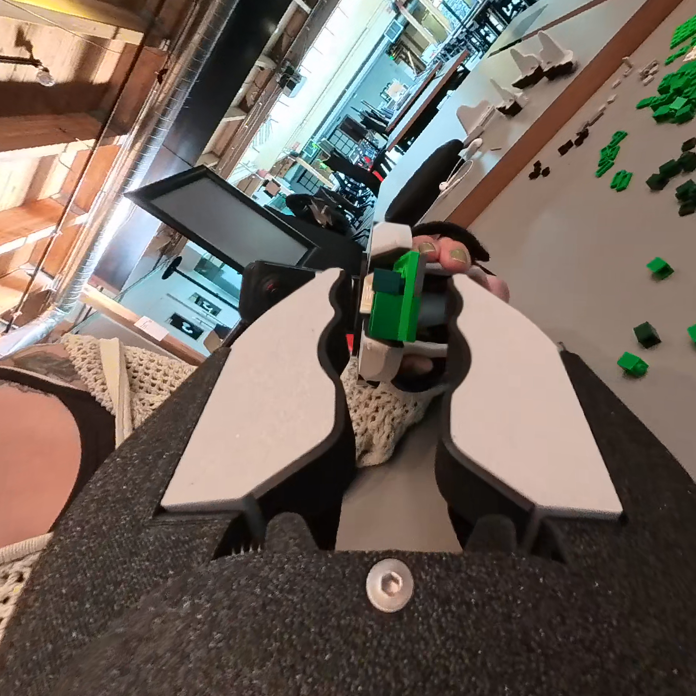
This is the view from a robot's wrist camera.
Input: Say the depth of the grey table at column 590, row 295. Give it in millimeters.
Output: 252 mm
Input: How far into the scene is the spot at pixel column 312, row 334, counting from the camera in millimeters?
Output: 99 mm
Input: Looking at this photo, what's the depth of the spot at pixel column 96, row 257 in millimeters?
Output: 5033 mm
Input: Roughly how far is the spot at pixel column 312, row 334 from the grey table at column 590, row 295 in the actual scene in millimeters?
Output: 233 mm
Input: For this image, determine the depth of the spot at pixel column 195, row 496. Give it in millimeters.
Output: 69 mm
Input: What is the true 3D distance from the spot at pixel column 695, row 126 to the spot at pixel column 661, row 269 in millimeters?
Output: 144 mm
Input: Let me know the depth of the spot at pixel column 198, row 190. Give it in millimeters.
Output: 827 mm
